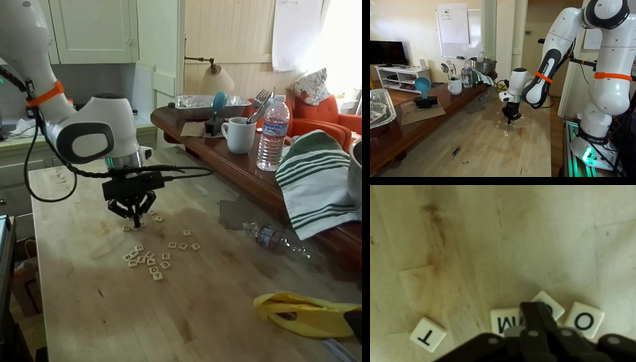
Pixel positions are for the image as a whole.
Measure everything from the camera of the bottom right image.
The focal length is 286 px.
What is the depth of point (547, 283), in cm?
16.8
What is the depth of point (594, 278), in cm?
16.4
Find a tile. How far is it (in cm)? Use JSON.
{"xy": [555, 307], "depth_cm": 17.1}
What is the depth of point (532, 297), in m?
0.173
